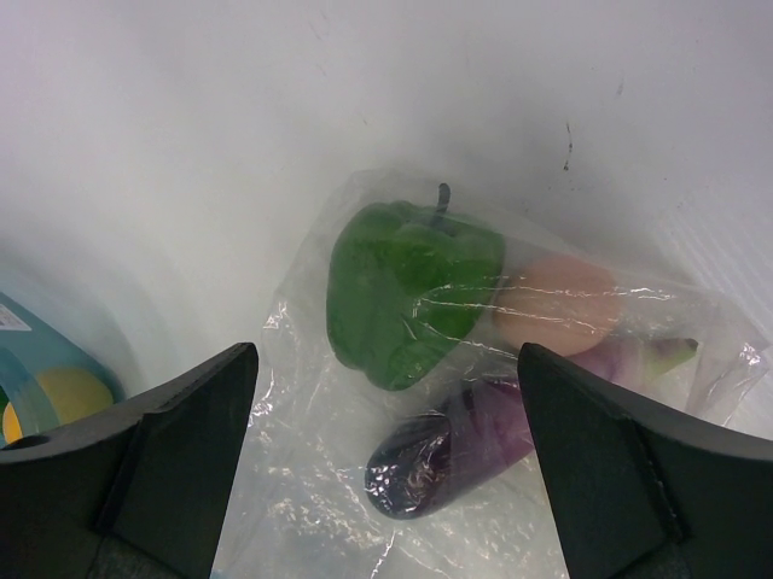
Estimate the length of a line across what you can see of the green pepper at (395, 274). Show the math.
Real size ≈ 7.2 cm
Endpoints: (345, 228), (463, 338)
Apparent size = √((463 - 345)² + (338 - 228)²) = 161 px
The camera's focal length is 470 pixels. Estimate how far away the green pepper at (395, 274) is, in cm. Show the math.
Distance = focal length × real size / apparent size = 470 × 7.2 / 161 = 21.0 cm
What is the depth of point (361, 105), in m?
0.277
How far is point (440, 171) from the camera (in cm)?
26.2
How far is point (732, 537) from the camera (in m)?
0.060
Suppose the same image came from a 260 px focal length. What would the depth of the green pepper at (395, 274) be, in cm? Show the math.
Distance = focal length × real size / apparent size = 260 × 7.2 / 161 = 11.6 cm
